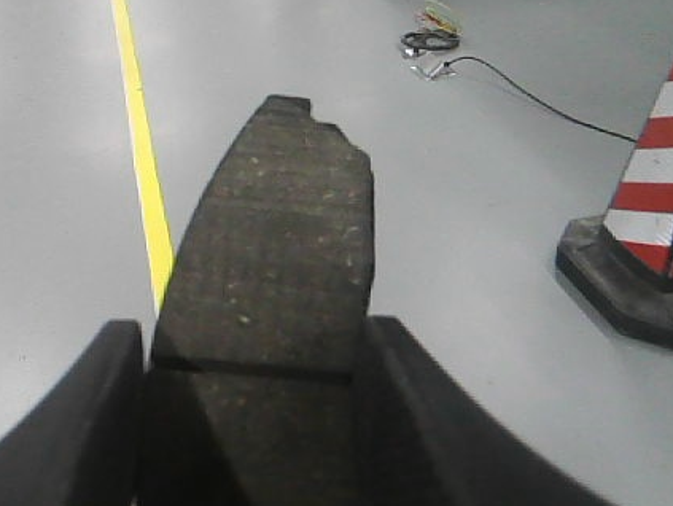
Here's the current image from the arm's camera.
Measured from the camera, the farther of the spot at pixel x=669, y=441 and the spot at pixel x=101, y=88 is the spot at pixel x=101, y=88.
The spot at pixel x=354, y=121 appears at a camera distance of 2.26 metres.
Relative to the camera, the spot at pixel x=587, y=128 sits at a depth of 2.23 metres.
